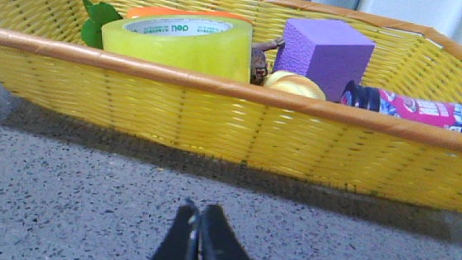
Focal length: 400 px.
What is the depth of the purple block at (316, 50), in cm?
35.5
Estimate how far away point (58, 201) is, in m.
0.211
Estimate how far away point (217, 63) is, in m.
0.263
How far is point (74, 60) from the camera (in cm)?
21.3
